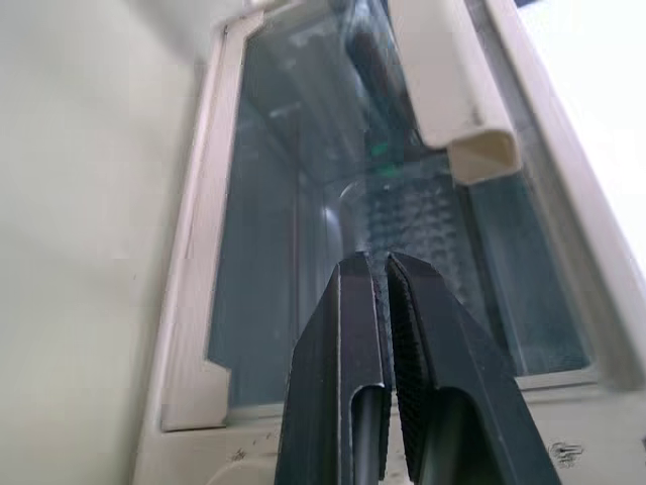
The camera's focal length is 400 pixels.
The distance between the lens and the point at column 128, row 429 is 174 mm.
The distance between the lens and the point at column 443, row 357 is 62 mm.
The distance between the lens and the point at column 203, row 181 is 210 mm.
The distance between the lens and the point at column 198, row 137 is 228 mm.
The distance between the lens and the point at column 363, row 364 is 62 mm.
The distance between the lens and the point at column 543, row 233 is 135 mm.
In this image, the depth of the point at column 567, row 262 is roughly 121 mm.
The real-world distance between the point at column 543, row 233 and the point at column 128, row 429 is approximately 186 mm.
